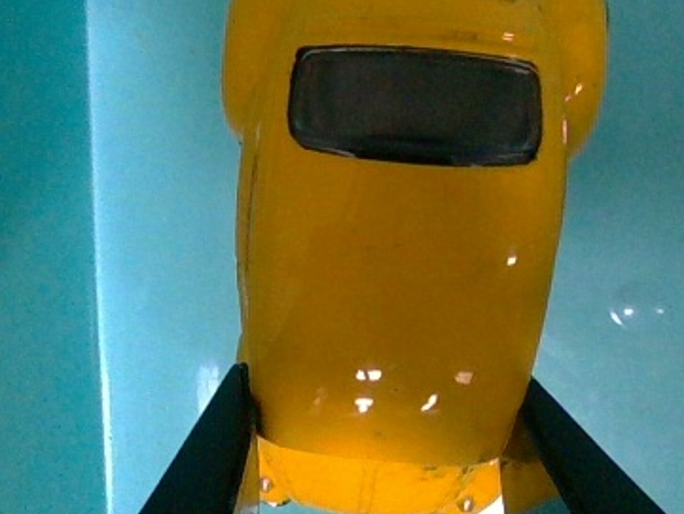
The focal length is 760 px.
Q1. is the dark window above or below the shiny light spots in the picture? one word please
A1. above

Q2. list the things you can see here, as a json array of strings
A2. ["yellow toy car", "black gripper fingers", "light blue surface"]

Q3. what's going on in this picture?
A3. a yellow toy car is seen from above on a shiny light blue surface, with the dark tips of a gripper on either side of its lower end.

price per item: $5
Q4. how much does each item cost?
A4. $5 each

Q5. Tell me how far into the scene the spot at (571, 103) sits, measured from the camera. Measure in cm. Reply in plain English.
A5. Around 8.9 cm.

